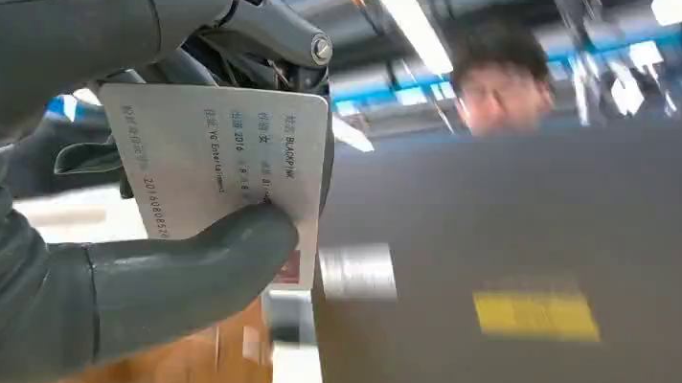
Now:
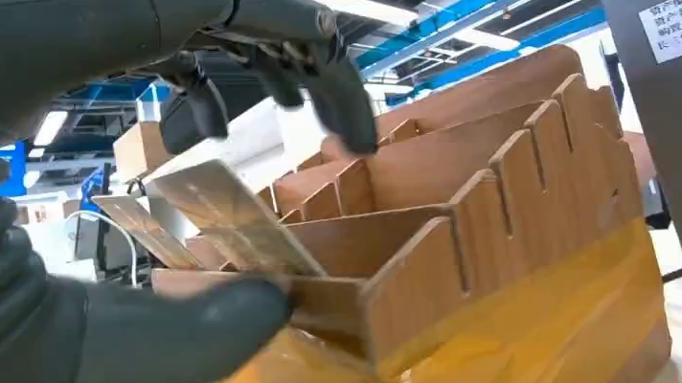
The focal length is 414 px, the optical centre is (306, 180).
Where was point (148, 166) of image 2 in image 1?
out of view
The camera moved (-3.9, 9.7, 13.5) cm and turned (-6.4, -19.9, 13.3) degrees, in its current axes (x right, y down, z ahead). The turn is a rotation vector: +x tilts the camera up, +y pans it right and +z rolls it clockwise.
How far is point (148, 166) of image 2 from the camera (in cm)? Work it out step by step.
Same point in image 1: out of view, so can't triangulate
Estimated depth ≈ 92.6 cm
